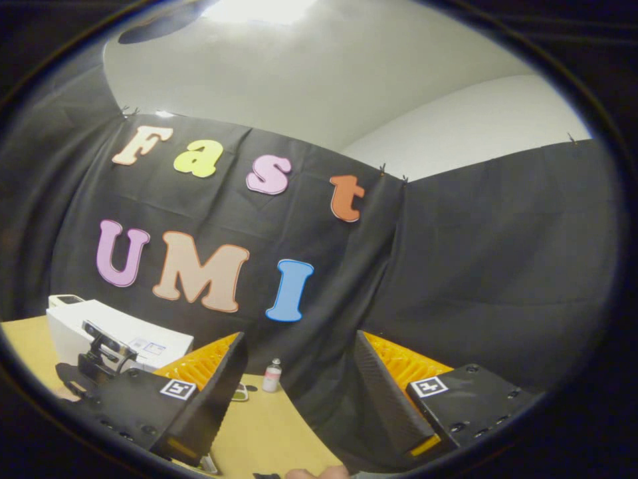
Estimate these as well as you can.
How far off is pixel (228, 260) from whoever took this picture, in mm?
The depth is 830 millimeters.
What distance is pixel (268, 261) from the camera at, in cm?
I'd estimate 89.7 centimeters.
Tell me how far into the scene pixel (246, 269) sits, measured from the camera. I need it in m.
Depth: 0.856 meters.
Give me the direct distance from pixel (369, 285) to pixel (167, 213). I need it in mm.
Somewhere around 1026 millimeters.
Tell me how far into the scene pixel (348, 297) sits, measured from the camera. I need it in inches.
The depth is 39.4 inches.
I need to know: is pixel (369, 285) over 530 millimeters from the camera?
yep
